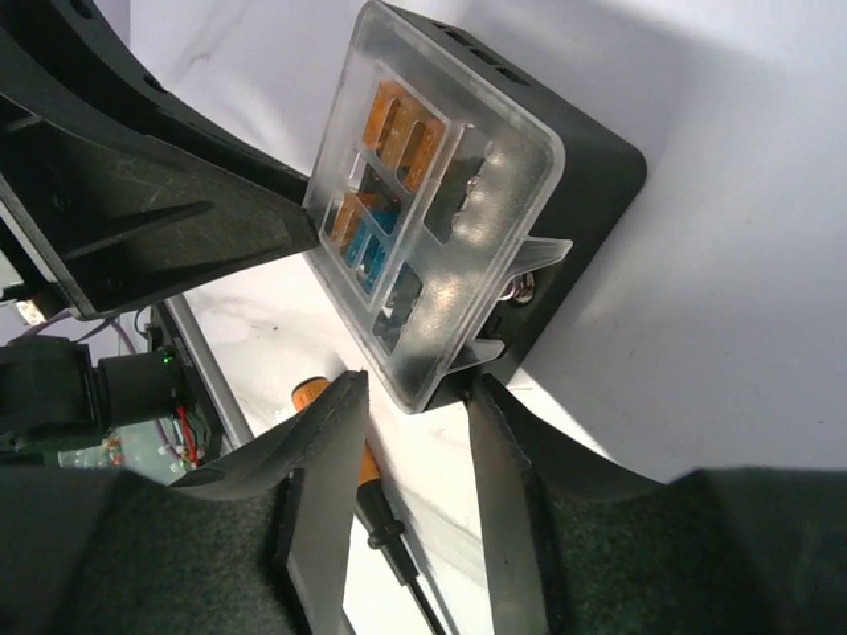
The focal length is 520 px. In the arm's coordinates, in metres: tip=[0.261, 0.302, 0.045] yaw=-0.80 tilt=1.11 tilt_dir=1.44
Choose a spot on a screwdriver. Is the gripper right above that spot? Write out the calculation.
Screwdriver: pixel (375, 512)
Going straight down, the gripper lands at: (407, 383)
Error right in the image ≈ -0.058 m
Error up in the image ≈ -0.069 m
Image right, in the arm's axes = (cos(yaw), sin(yaw)) = (cos(-0.80), sin(-0.80)) = (0.697, -0.717)
Image up, in the arm's axes = (-sin(yaw), cos(yaw)) = (0.717, 0.697)
Move = error right × image right + error up × image up = -0.058 × (0.697, -0.717) + (-0.069) × (0.717, 0.697) = (-0.090, -0.007) m
Target = tip + move = (0.261, 0.302) + (-0.090, -0.007) = (0.171, 0.295) m
Length of the move = √((-0.090)² + (-0.007)²) = 0.090 m
Lined up (within 0.02 m)? 0.090 ≥ 0.02, so no
